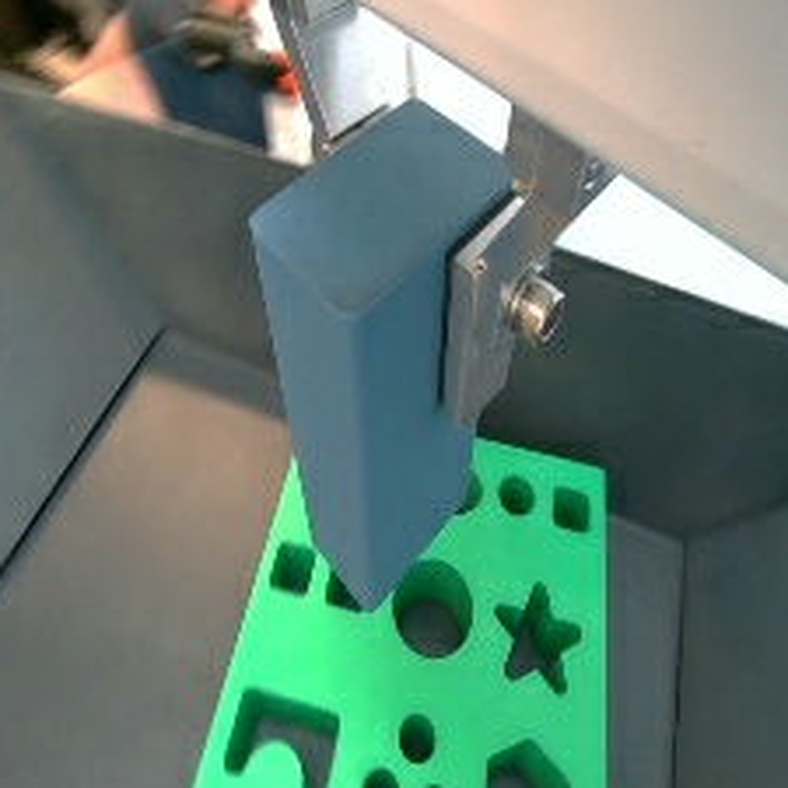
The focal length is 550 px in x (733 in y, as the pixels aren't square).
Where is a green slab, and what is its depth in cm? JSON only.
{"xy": [278, 660], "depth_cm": 34.1}
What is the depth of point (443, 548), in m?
0.38
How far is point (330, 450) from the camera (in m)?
0.14
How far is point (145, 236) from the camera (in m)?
0.47
